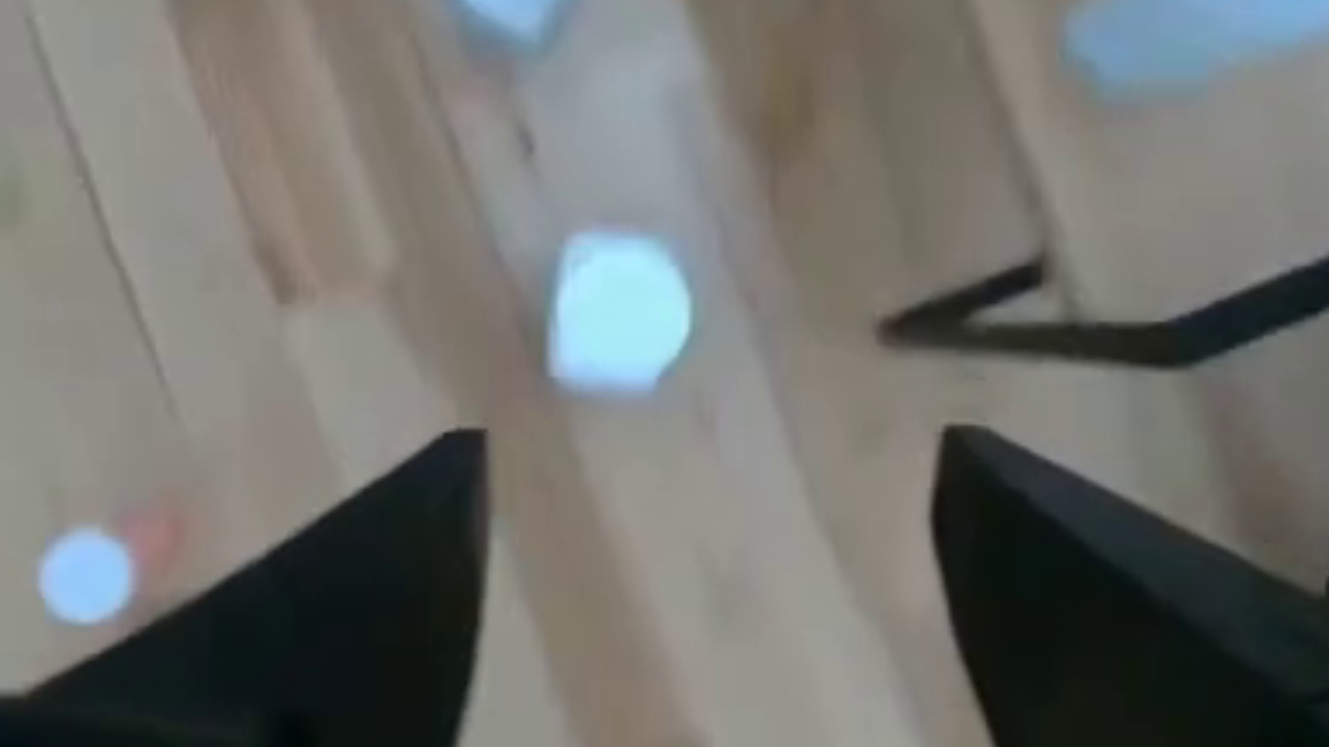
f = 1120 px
In reality, the white cap seen at (88, 572) is 0.028 m wide.
